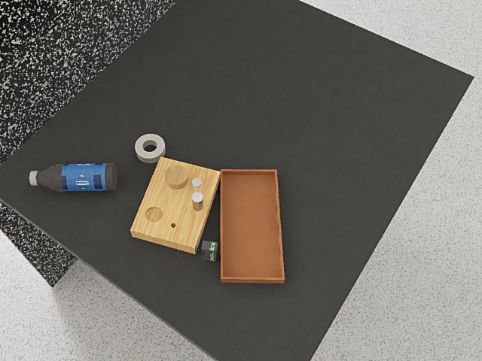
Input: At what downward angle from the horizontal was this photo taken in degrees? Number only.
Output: 59
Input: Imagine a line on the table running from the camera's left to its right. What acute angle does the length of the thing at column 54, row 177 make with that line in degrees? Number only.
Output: 3
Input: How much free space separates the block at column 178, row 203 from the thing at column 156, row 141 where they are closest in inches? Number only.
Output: 0.5
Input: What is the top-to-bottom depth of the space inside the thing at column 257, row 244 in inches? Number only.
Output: 0.6
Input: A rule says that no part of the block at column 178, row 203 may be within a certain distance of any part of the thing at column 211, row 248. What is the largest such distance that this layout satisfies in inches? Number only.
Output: 0.5
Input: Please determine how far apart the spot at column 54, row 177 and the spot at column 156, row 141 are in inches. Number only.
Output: 9.0
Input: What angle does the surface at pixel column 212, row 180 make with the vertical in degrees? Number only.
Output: 89
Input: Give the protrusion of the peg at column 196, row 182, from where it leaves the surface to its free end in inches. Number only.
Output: 0.3
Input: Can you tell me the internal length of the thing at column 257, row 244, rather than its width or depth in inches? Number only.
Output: 9.1
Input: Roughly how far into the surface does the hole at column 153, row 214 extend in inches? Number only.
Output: 0.3
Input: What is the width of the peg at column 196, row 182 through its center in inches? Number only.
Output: 0.8
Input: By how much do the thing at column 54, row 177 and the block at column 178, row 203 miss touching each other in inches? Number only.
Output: 2.6
